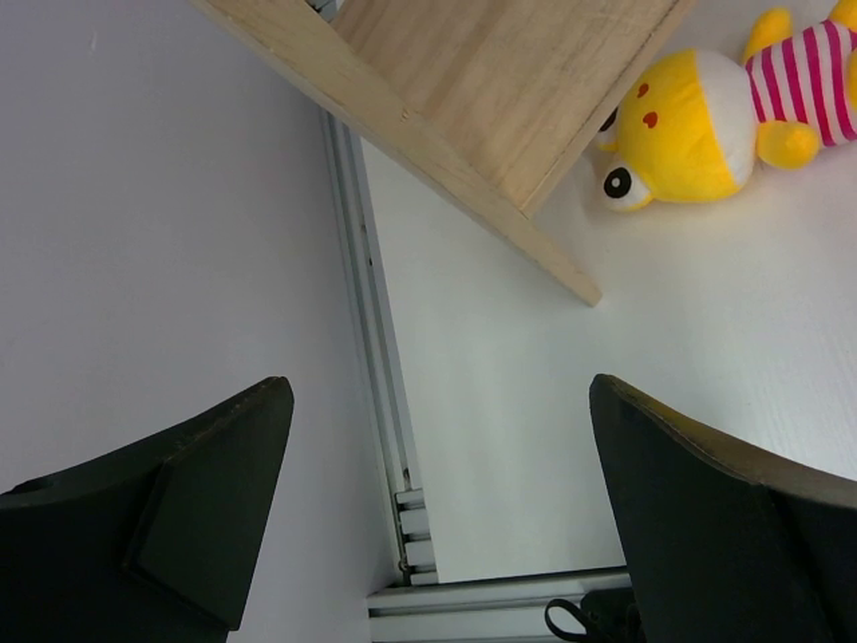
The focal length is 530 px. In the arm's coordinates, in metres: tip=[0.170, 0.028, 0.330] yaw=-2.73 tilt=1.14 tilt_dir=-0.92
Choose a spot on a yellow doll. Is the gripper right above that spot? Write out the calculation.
Yellow doll: pixel (688, 130)
Spot straight below the gripper: (627, 417)
Gap right in the picture ≈ 0.069 m
Gap up in the picture ≈ 0.190 m
Picture right, in the arm's axes = (cos(yaw), sin(yaw)) = (cos(-2.73), sin(-2.73)) = (-0.916, -0.400)
Picture up, in the arm's axes = (-sin(yaw), cos(yaw)) = (0.400, -0.916)
Move = gap right × picture right + gap up × picture up = 0.069 × (-0.916, -0.400) + 0.190 × (0.400, -0.916) = (0.013, -0.202) m
New position = tip + move = (0.170, 0.028) + (0.013, -0.202) = (0.183, -0.174) m
Length of the move = √(0.013² + (-0.202)²) = 0.202 m
Lined up (within 0.02 m)? 0.202 ≥ 0.02, so no
